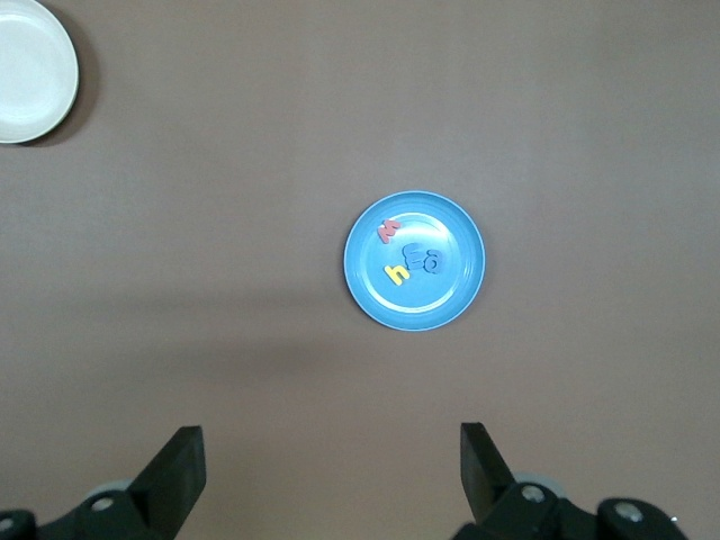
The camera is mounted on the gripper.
(1) From this photo, how wide is the blue plate? In inches, please.
Solution: 7.8 in
